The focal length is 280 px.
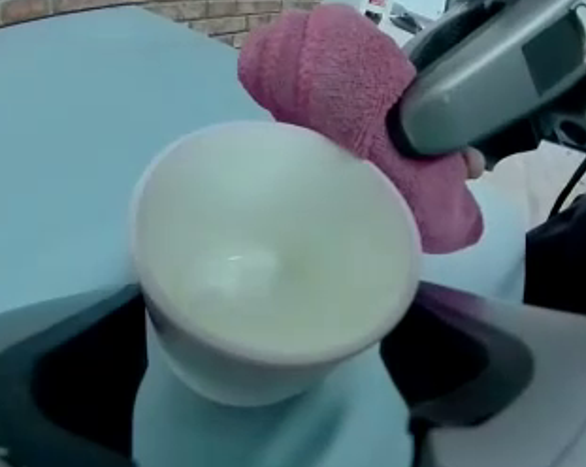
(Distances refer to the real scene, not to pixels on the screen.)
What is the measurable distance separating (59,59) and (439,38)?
0.411 m

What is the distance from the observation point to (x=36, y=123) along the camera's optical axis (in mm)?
176

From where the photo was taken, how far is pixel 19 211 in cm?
13.5

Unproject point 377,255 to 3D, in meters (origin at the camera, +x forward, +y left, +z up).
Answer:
(0.106, -0.031, -0.008)

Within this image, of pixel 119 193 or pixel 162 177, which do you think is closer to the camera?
pixel 162 177

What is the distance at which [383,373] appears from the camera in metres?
0.147

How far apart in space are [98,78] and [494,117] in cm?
34.7

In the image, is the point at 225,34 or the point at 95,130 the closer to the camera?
the point at 95,130

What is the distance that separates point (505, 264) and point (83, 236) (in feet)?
0.984

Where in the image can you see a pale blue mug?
(274, 264)

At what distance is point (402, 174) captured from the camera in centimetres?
9.4

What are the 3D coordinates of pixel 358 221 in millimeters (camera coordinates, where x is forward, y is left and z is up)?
(109, -25, 4)

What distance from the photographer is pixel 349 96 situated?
0.083 m

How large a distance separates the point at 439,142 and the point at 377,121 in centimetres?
2.1

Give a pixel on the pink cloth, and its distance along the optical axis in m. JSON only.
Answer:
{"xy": [336, 83], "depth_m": 0.081}

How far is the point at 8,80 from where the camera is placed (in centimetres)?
19.4

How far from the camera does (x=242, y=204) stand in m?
0.107

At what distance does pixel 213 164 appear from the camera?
3.88 inches

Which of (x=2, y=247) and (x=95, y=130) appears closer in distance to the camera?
(x=2, y=247)
